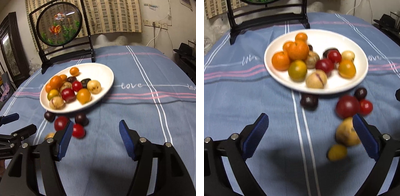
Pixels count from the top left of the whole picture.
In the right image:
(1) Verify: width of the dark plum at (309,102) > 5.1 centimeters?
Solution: no
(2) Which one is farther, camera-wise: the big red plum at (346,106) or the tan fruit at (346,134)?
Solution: the big red plum
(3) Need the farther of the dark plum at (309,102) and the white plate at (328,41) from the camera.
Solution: the white plate
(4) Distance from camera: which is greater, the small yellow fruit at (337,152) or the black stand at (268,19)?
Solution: the black stand
